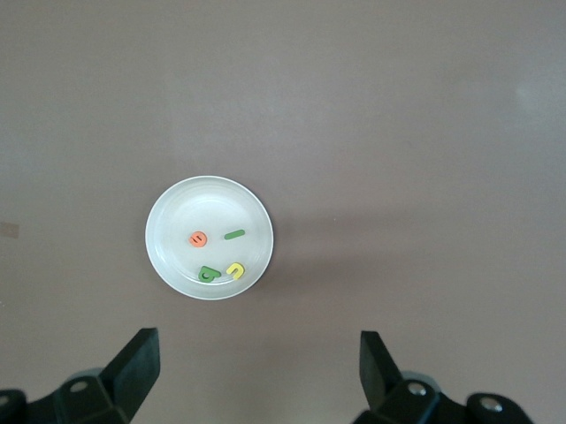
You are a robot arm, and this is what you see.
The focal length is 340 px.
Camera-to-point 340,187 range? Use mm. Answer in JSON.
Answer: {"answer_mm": 549}
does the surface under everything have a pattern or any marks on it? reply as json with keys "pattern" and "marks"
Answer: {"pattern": "mostly plain greyish-brown, no bold pattern", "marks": "a small brownish patch near the left edge"}
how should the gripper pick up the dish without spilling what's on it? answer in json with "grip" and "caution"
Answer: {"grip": "hold it by the rim and lift slowly", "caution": "keep it level so the small loose pieces don't slide off"}
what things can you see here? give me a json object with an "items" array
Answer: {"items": ["round white plate", "orange round piece", "green bar-shaped piece", "green letter-like piece", "yellow curved piece", "plain greyish-brown surface", "two black gripper fingers"]}
